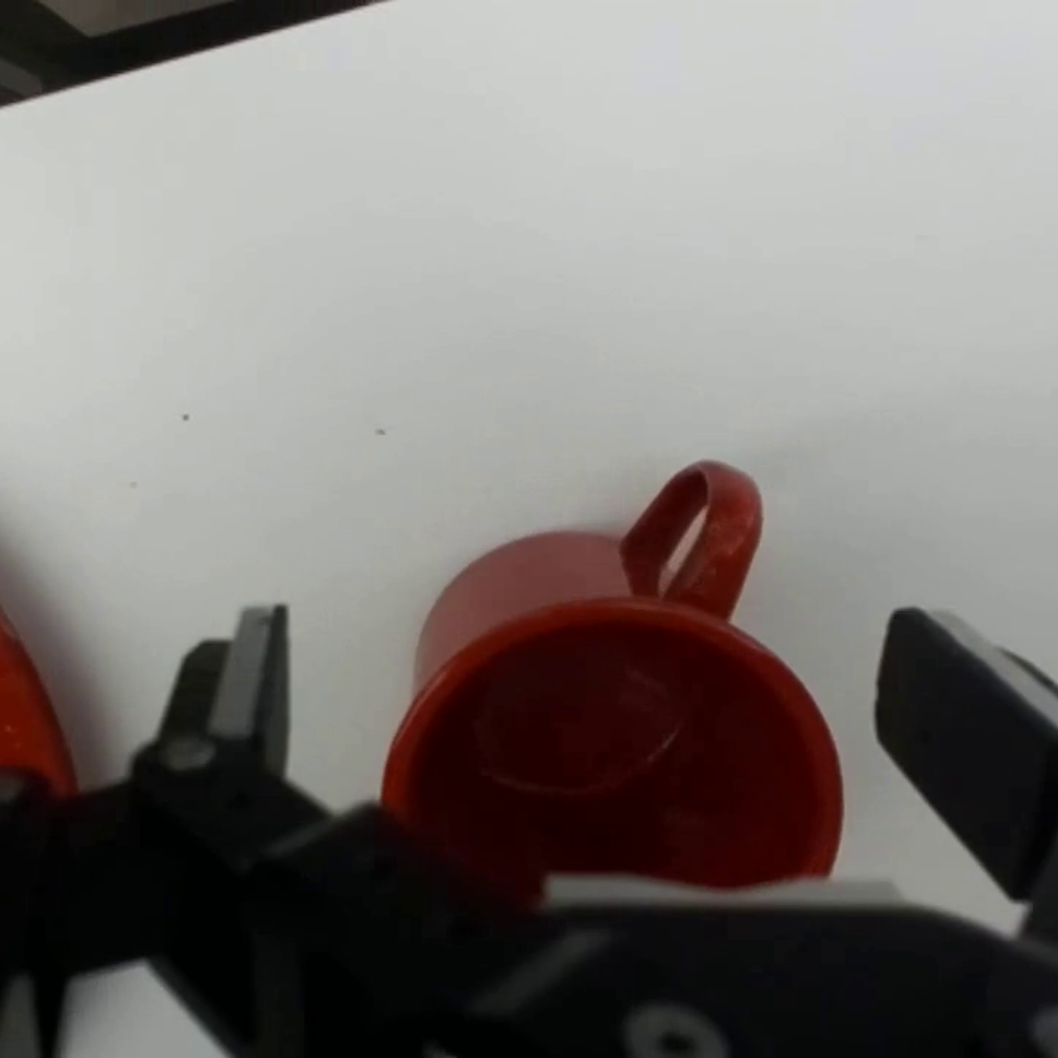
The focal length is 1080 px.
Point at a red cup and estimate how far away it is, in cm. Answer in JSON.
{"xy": [613, 744], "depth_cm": 29.6}
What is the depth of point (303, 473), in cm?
29.2
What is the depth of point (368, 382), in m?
0.285
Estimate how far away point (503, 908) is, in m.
0.086
